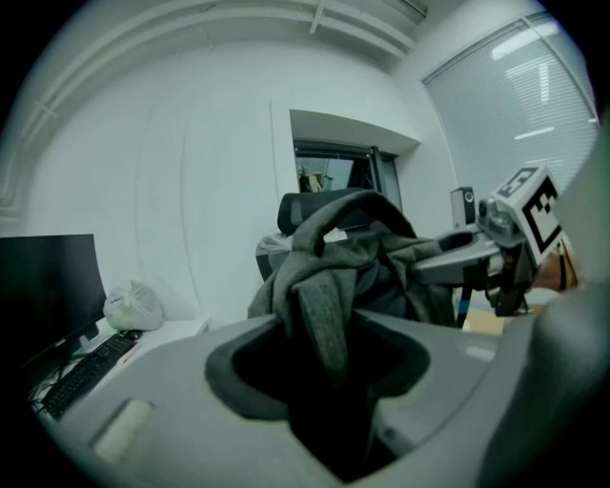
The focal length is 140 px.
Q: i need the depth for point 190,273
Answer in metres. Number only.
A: 0.551
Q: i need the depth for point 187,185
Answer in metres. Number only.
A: 0.523
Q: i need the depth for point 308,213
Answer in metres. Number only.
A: 0.489
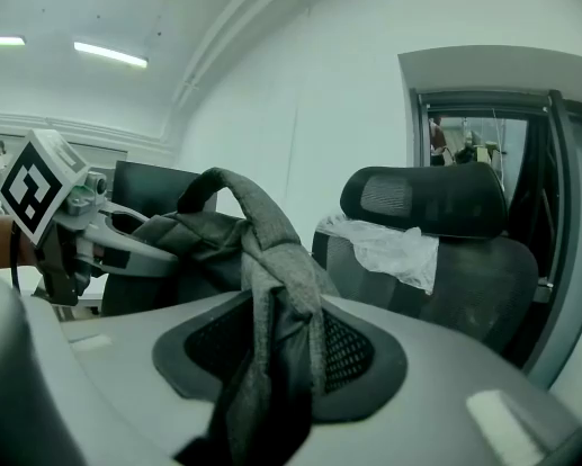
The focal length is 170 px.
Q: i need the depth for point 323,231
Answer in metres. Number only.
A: 0.488
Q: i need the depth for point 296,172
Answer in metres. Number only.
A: 0.804
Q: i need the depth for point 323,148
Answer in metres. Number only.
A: 0.687
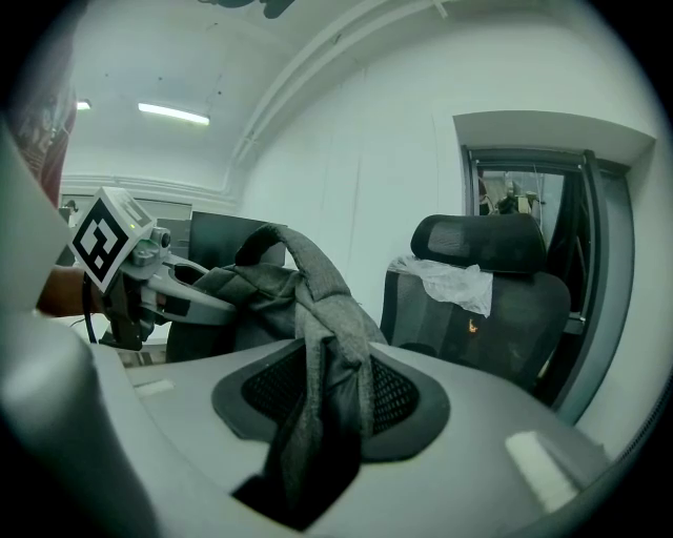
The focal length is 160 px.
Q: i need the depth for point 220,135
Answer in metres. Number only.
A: 2.007
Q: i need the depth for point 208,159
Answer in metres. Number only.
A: 2.248
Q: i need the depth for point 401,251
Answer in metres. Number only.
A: 0.681
